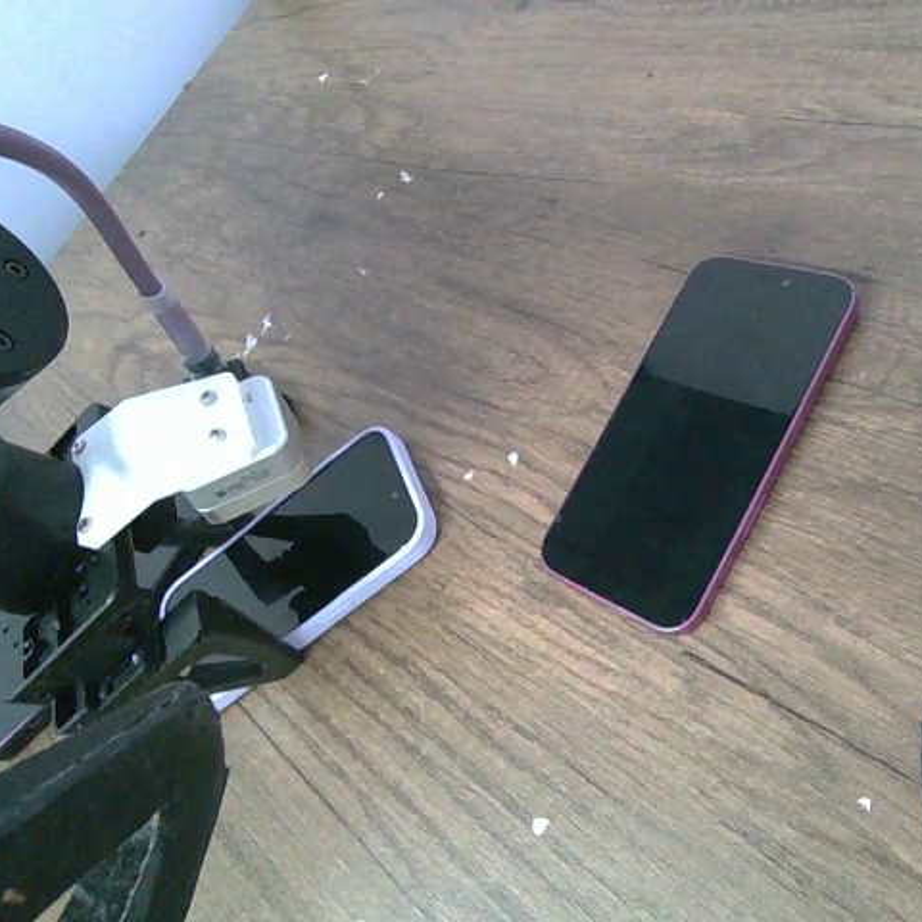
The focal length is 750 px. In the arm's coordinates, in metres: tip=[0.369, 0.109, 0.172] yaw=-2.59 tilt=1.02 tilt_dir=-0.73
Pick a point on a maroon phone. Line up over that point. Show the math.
Maroon phone: at (665, 500)
Spot straight below the gripper: (794, 818)
Offset right in the picture ≈ -0.031 m
Offset up in the picture ≈ 0.107 m
Picture right, in the arm's axes = (cos(yaw), sin(yaw)) = (cos(-2.59), sin(-2.59)) = (-0.852, -0.524)
Picture up, in the arm's axes = (-sin(yaw), cos(yaw)) = (0.524, -0.852)
Move = offset right · picture right + offset up · picture up = -0.031 · (-0.852, -0.524) + 0.107 · (0.524, -0.852) = (0.082, -0.075) m
Goal = tip + move = (0.369, 0.109) + (0.082, -0.075) = (0.451, 0.034) m
Distance to move = √(0.082² + (-0.075)²) = 0.111 m
Already lined up (within 0.02 m)? 0.111 ≥ 0.02, so no
